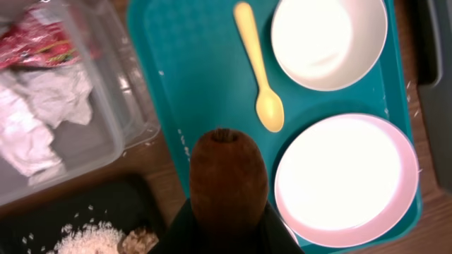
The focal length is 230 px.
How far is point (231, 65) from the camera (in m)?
0.289
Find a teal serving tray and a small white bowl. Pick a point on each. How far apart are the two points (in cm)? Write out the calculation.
Teal serving tray: pixel (187, 41), depth ≈ 28.5 cm
Small white bowl: pixel (330, 32), depth ≈ 27.3 cm
Difference across the image ≈ 17.3 cm
Depth difference = 28.5 - 27.3 = 1.2 cm
Straight-line distance = sqrt(difference across the image^2 + depth difference^2) = sqrt(17.3^2 + 1.2^2) = 17.3 cm
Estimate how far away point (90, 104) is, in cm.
29.3
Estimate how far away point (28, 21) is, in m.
0.244
